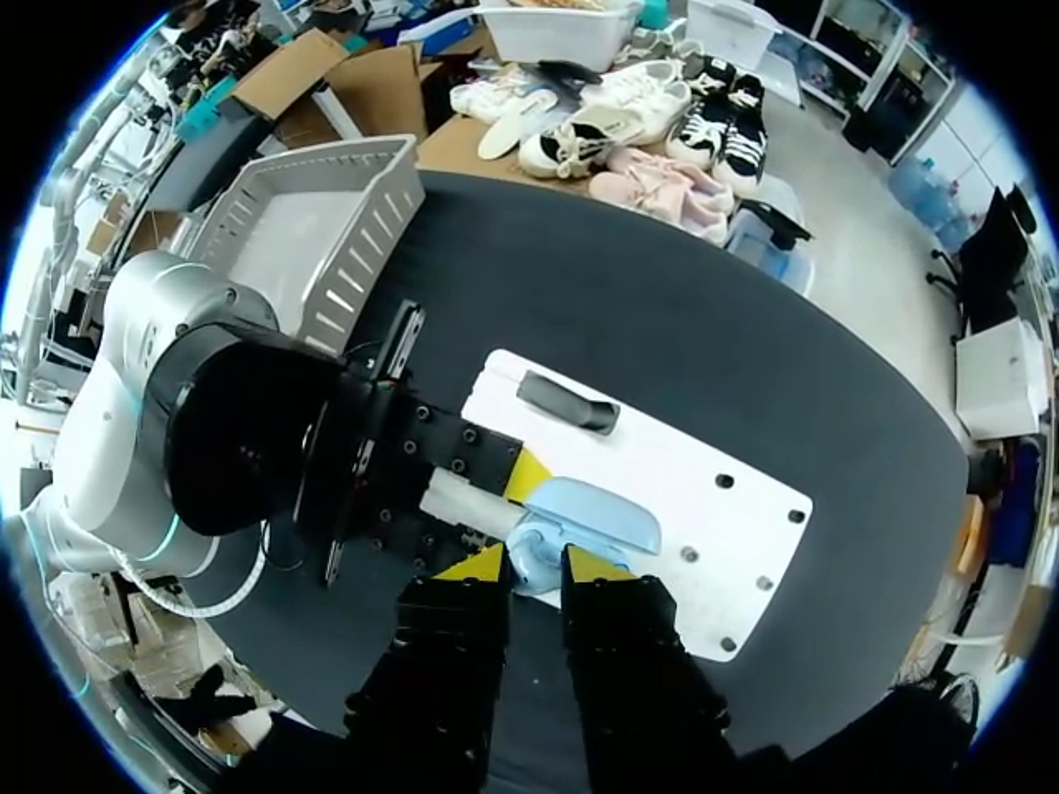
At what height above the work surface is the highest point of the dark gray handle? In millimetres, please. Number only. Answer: 44
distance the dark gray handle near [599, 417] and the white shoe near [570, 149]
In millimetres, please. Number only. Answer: 551
